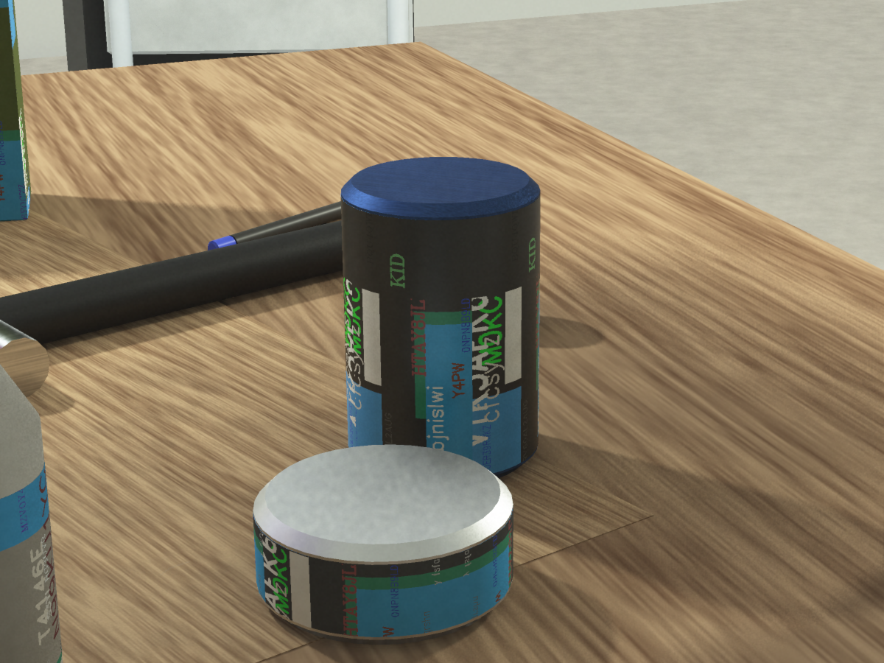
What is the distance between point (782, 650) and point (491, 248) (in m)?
0.178

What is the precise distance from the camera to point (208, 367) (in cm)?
80.5

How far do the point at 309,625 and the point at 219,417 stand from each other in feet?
0.630

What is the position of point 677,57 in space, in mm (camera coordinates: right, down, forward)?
(658, -765, 5120)

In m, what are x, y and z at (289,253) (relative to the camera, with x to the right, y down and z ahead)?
(-0.075, -0.038, 0.897)

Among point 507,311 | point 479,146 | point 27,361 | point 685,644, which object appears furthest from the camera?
point 479,146

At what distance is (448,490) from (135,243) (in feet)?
1.413

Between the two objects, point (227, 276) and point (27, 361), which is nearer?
point (27, 361)

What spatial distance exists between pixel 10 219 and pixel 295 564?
1.676ft

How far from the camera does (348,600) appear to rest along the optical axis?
1.857ft

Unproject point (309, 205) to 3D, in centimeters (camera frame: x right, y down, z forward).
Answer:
(-7.6, -7.2, 105.0)

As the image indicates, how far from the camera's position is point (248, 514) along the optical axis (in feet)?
2.180

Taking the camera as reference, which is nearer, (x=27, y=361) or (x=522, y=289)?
(x=522, y=289)

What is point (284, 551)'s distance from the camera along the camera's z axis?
1.879 ft

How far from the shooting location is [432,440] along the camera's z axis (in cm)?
67.4

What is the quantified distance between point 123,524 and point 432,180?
0.169 m

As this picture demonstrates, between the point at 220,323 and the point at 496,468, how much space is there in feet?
0.729

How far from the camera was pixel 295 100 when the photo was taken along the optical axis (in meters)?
1.306

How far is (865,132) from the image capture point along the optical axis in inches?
168.34

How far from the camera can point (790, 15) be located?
571.6 cm

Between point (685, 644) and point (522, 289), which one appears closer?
point (685, 644)

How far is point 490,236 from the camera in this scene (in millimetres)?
652

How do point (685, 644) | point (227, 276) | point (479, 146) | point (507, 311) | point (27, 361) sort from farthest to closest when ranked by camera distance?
1. point (479, 146)
2. point (227, 276)
3. point (27, 361)
4. point (507, 311)
5. point (685, 644)
